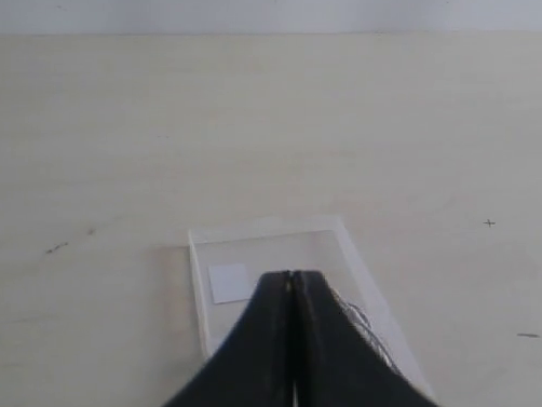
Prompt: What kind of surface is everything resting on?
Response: A pale, wood-like tabletop

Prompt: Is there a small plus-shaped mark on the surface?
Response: Yes, there is a small dark plus-shaped mark on the right side.

Prompt: Determine the additional camera distance of point [10, 19] over point [146, 136].
Response: Around 12.1 cm.

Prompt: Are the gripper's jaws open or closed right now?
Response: They look closed

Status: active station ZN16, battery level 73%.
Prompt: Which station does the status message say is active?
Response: The active station is ZN16.

Prompt: Looking at this photo, would you say point [19, 5] is nearer to the camera than point [402, 247]? Reply YES or NO.
Response: NO.

Prompt: distance camera the case at [267, 247]
Response: Around 37.7 cm.

Prompt: Of point [405, 192] and point [455, 342], which has the smaller depth?
Response: Point [455, 342].

